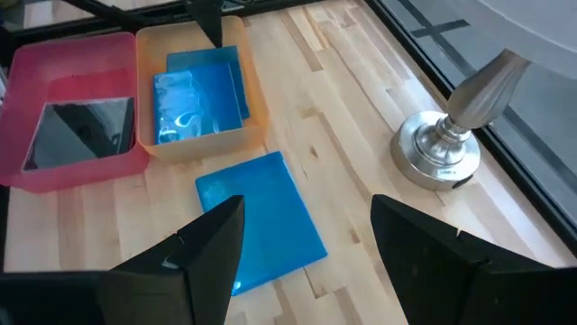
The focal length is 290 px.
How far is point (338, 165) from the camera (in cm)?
46.3
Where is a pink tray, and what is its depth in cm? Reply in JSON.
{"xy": [68, 70], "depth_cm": 52.3}
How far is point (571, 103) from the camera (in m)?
1.678
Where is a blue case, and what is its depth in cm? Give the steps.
Pixel: (283, 246)
Edges: (236, 165), (280, 275)
Size in pixels = sqrt((280 - 236)^2 + (275 - 165)^2) = 118 px
Actual size: about 17.1 cm
Distance = focal length * actual size / size in pixels = 290 * 17.1 / 118 = 42.0 cm
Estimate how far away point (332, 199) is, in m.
0.435
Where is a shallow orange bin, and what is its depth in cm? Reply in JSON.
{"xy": [165, 40], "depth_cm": 54.9}
